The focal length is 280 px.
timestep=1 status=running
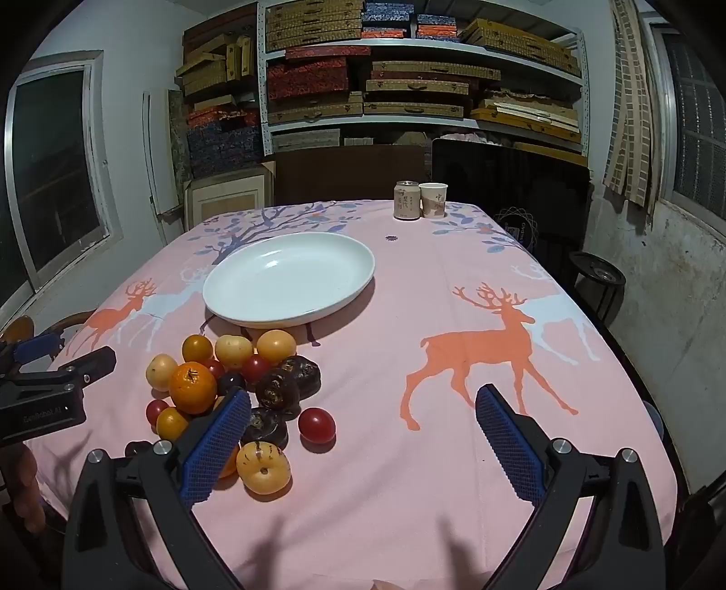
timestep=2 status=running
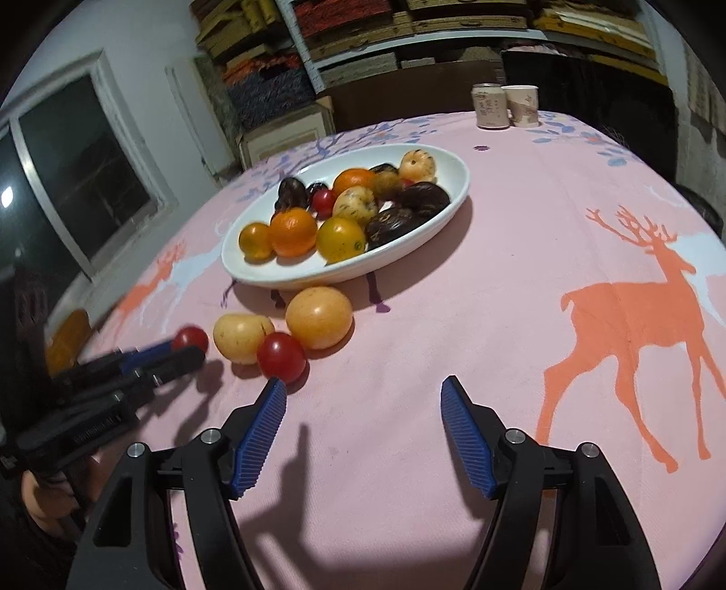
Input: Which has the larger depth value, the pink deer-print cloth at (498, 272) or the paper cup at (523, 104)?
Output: The paper cup.
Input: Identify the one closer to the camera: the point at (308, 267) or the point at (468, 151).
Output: It looks like the point at (308, 267) is nearer.
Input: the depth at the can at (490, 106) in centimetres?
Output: The depth is 36.5 cm.
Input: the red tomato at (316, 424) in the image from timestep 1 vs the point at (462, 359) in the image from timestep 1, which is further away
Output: The point at (462, 359) in the image from timestep 1.
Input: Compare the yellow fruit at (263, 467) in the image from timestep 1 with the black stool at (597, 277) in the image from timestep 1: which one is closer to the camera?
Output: The nearer one is the yellow fruit.
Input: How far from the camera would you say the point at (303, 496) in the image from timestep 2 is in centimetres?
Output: 11.3 cm, roughly.
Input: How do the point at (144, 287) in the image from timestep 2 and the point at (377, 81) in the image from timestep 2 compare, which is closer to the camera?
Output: The point at (144, 287) in the image from timestep 2 is nearer the lens.
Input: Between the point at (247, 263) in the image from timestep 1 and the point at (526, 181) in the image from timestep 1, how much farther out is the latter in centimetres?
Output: 76.3 cm behind.
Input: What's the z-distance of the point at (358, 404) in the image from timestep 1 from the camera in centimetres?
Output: Roughly 24.2 cm.
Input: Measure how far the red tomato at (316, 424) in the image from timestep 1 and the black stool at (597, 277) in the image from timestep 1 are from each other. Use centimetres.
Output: Close to 142.7 cm.
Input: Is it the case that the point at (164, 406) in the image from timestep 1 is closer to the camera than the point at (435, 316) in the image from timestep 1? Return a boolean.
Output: true
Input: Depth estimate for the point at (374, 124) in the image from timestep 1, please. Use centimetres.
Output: Approximately 129.6 cm.
